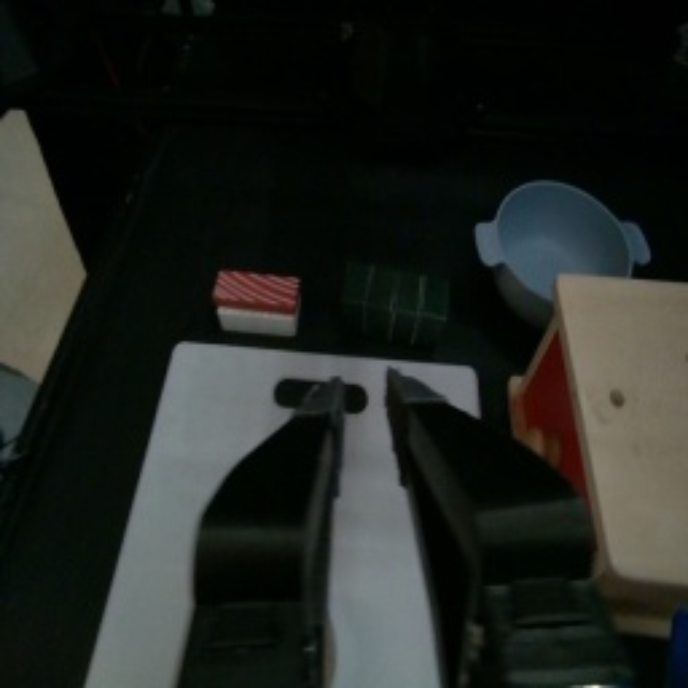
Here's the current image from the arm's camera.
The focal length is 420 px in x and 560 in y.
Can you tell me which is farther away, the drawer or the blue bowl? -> the blue bowl
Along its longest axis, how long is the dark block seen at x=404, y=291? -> roughly 8.8 cm
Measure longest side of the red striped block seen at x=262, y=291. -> roughly 7.5 cm
